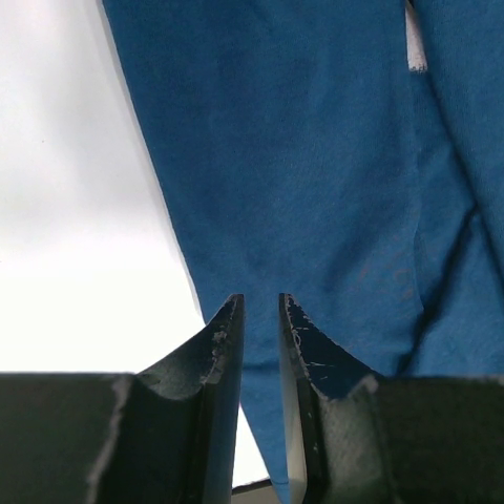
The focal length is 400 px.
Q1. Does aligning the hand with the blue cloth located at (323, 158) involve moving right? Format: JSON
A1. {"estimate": true}

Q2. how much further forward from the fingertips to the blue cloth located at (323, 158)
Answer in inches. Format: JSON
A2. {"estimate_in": 2.8}

